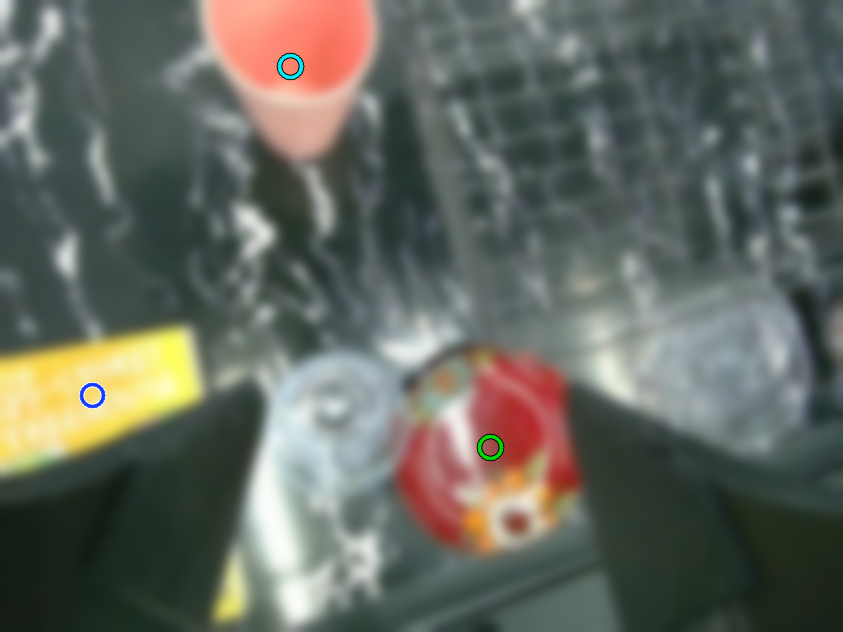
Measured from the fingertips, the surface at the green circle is 27 cm away.
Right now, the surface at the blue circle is 28 cm from the gripper tips.
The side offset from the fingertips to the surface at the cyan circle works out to 9 cm to the left.
